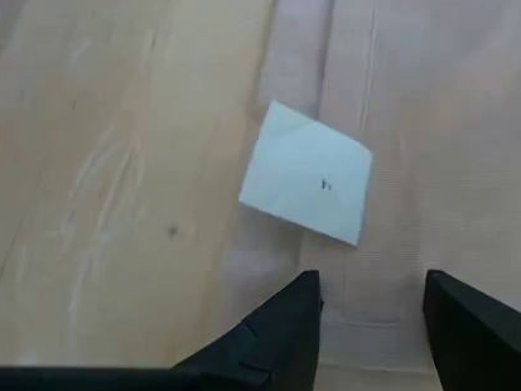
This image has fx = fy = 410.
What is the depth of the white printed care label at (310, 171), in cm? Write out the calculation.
True span ~ 3.4 cm
Edges: (254, 151), (365, 192)
Span in pixels = sqrt((365 - 254)**2 + (192 - 151)**2) = 118 px
Depth = focal length * true span / span in pixels = 410 * 3.4 / 118 = 11.8 cm
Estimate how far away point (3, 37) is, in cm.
12.0
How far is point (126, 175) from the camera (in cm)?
11.7
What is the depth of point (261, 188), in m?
0.11
